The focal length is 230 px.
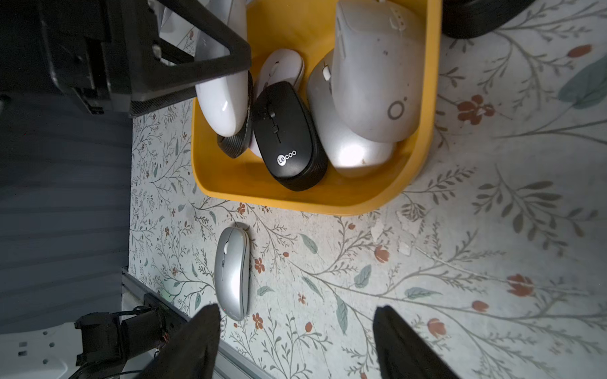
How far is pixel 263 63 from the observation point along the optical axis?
246mm

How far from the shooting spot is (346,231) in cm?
21.3

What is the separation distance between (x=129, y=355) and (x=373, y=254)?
0.455 m

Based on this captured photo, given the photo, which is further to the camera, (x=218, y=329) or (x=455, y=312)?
(x=455, y=312)

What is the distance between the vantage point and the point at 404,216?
0.182 m

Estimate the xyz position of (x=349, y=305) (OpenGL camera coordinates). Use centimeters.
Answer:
(4.2, -10.0, -20.9)

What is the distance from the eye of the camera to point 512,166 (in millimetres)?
144

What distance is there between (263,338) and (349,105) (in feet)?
0.884

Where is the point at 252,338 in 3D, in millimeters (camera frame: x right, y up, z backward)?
(-66, -179, -290)

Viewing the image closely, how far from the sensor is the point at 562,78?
0.433ft

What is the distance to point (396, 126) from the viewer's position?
148 mm

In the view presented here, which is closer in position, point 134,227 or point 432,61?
point 432,61

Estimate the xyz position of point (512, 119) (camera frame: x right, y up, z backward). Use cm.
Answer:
(13.2, 4.1, -14.4)

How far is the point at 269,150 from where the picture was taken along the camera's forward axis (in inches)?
8.45

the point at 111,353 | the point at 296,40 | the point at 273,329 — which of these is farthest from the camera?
the point at 111,353

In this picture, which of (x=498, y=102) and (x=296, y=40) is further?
(x=296, y=40)

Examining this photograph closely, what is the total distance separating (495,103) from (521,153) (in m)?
0.034

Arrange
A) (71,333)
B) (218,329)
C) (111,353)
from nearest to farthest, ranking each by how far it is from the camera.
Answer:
(218,329) → (71,333) → (111,353)

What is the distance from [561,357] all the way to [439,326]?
5.9cm

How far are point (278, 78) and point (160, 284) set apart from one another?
1.538ft

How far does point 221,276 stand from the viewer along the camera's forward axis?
0.290 metres

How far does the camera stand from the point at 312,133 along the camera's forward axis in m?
0.202
